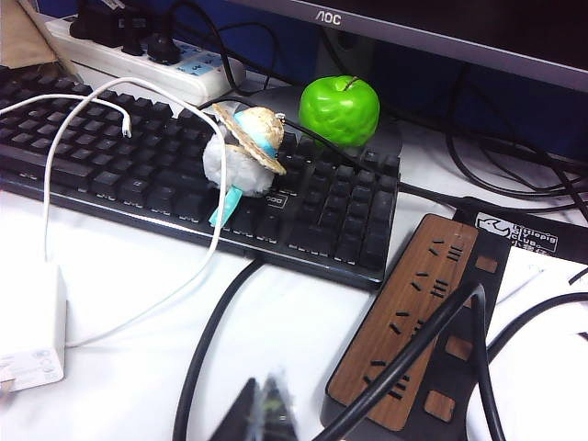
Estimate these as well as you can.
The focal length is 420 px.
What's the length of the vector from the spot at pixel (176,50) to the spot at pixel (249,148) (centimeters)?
29.6 centimeters
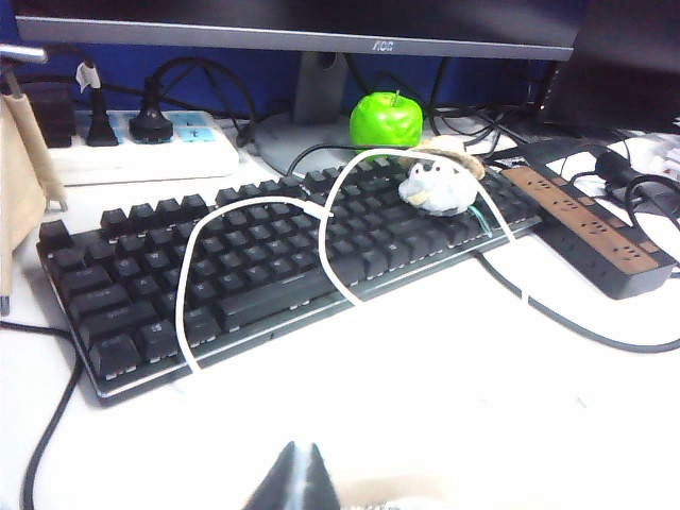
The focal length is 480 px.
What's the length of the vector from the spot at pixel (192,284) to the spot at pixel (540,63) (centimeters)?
71.9 centimeters
